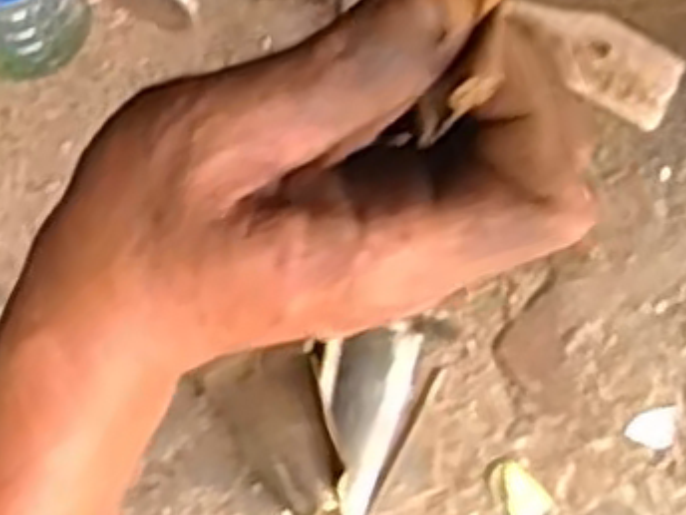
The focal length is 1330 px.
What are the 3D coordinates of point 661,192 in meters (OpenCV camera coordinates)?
(0.166, -0.035, 0.711)

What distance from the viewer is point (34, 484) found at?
31.6 cm

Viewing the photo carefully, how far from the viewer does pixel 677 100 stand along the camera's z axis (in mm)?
719

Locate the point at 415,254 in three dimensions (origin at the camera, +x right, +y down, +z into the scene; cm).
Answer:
(1.6, -0.1, 29.1)

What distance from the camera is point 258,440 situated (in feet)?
2.06

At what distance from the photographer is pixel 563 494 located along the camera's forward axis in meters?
0.68

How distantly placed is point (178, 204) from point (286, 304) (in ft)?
0.11

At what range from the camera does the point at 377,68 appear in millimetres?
290

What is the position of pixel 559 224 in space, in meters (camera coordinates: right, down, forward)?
(0.046, -0.007, 0.289)

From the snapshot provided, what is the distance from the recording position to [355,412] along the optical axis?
66.2cm

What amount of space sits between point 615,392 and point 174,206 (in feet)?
1.44

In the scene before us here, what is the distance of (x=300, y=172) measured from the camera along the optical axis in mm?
303

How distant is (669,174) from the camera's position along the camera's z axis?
2.340ft

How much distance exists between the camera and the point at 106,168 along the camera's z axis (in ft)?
1.01
